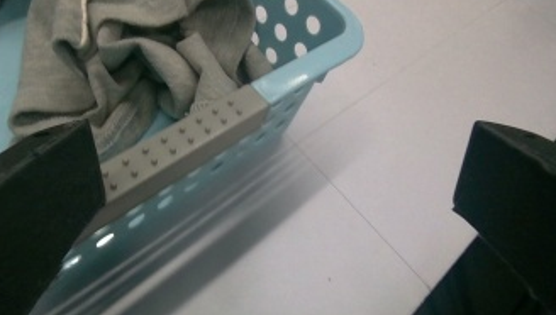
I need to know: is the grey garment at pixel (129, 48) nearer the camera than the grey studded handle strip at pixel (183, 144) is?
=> No.
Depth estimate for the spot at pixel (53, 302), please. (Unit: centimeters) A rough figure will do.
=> Approx. 15cm.
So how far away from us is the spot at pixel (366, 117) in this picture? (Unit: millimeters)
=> Approx. 244mm.
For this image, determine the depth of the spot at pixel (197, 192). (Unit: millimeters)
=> Approx. 184mm.
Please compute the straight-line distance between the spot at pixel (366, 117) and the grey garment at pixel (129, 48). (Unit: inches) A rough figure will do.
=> Approx. 6in.
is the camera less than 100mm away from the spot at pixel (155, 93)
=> No.
